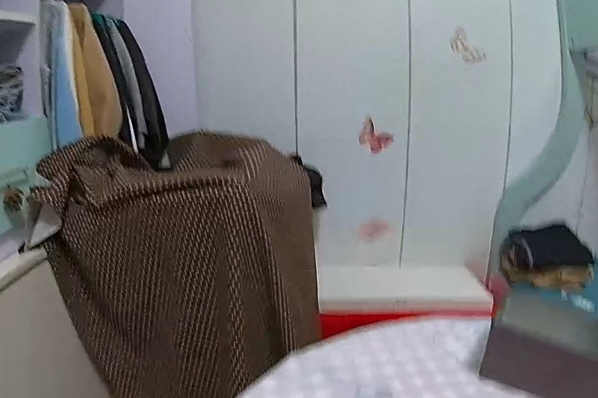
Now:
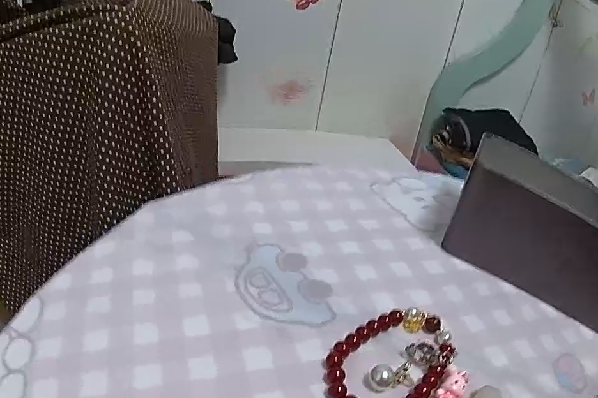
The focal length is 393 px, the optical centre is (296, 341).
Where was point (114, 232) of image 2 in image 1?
[272, 374]
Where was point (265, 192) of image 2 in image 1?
[367, 348]
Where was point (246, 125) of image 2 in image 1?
[339, 264]
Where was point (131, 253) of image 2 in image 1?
[288, 388]
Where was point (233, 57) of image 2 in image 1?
[323, 202]
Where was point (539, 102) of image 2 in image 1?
[591, 204]
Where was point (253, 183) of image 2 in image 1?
[359, 342]
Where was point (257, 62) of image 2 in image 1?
[343, 205]
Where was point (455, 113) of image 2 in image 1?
[518, 235]
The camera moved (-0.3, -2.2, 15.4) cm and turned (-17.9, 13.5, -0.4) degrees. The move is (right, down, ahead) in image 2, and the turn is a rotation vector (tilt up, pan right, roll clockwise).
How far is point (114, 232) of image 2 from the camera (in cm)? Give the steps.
Match in image 1: (272, 374)
Lens distortion: too large to triangulate
Estimated depth ≈ 21.9 cm
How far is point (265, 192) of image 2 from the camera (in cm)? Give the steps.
Match in image 1: (367, 348)
Lens distortion: too large to triangulate
Estimated depth ≈ 26.6 cm
